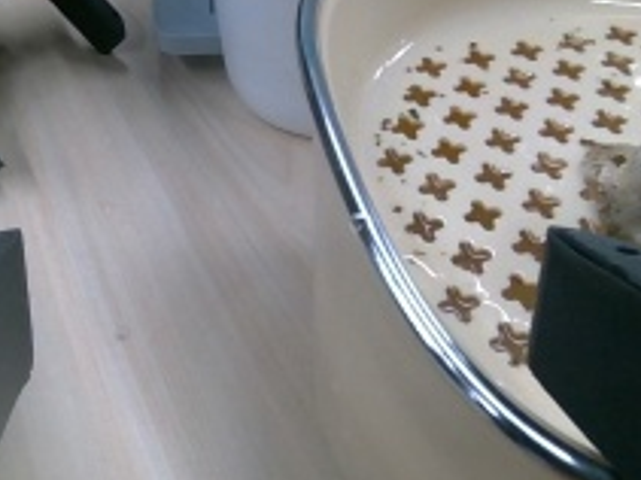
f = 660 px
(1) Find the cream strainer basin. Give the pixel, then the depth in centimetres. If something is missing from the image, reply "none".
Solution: x=426, y=238, 14.0 centimeters
